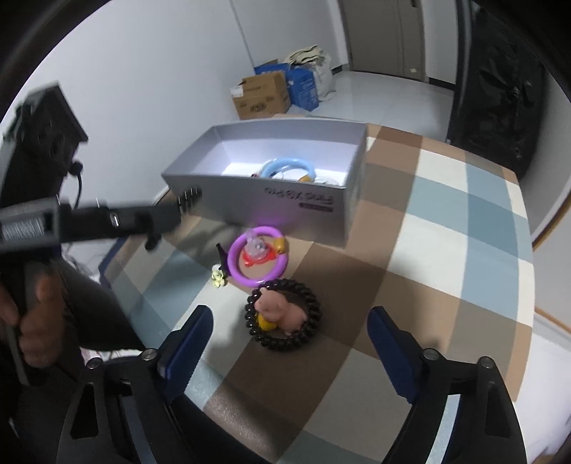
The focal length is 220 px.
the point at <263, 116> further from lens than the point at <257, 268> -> yep
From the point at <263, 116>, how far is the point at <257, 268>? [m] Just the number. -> 1.10
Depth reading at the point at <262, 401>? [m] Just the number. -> 0.12
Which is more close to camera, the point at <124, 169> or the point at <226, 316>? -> point at <226, 316>
